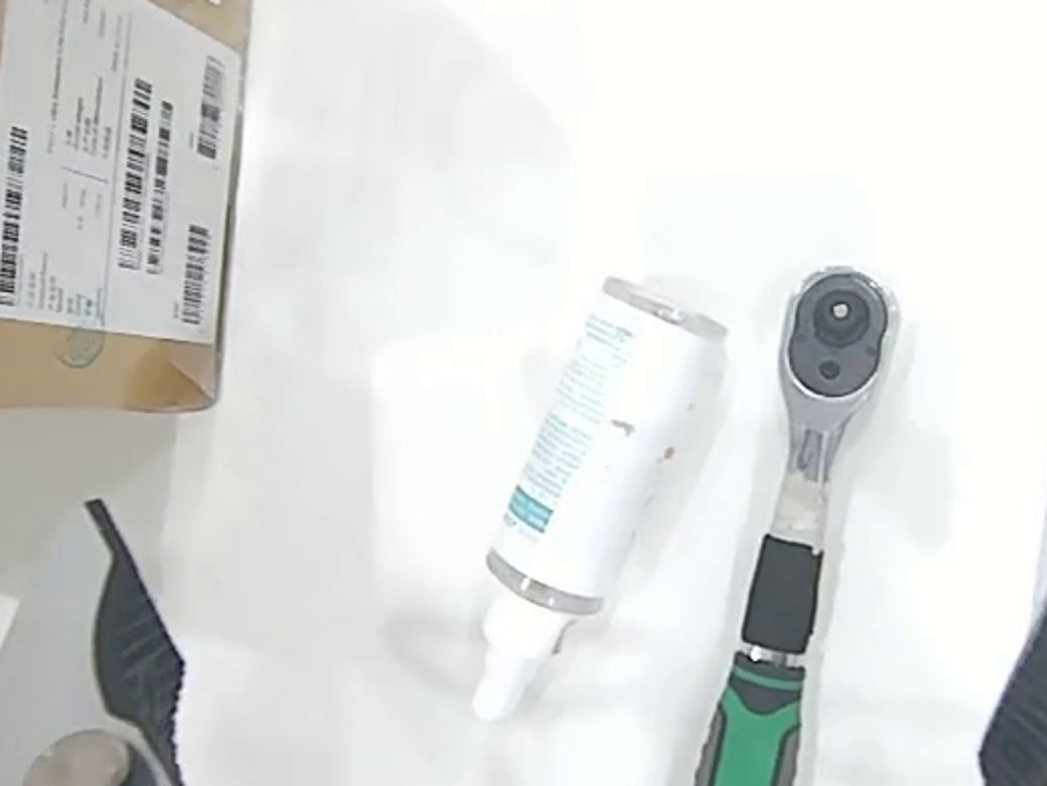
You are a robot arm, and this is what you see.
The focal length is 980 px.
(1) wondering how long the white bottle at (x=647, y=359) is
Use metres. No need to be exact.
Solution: 0.14
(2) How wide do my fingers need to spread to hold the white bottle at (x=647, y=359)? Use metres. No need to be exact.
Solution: 0.04
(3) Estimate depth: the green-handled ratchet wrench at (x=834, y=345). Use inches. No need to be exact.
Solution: 11
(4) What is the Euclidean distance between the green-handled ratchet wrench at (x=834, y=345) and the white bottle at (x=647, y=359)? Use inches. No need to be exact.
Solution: 2
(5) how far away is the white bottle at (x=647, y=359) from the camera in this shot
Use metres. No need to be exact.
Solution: 0.28
